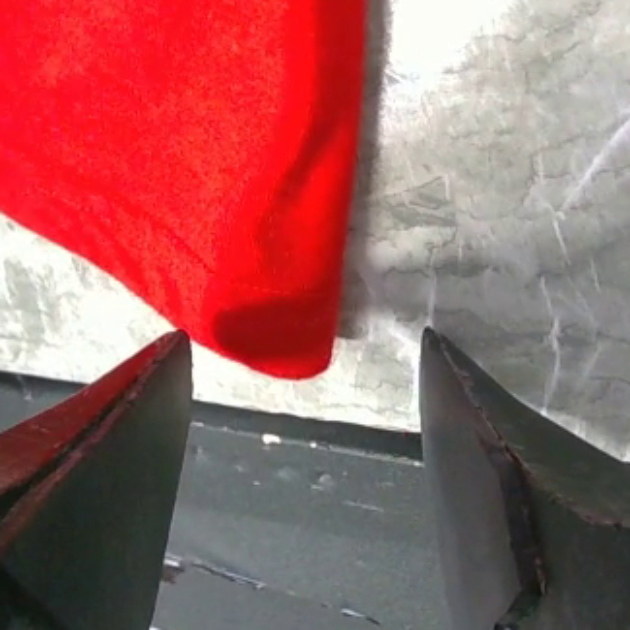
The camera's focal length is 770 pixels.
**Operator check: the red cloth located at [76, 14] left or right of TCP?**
left

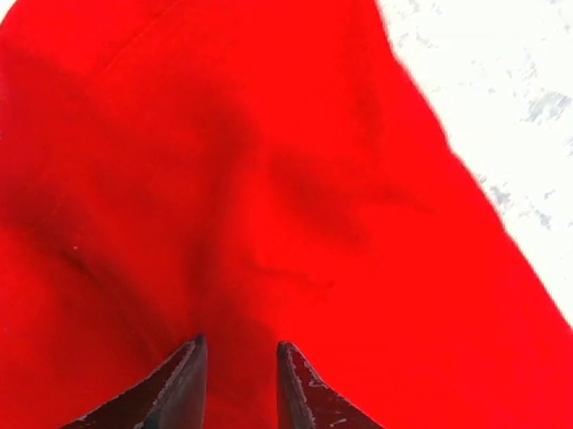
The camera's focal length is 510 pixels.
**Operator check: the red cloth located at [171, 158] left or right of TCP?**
left

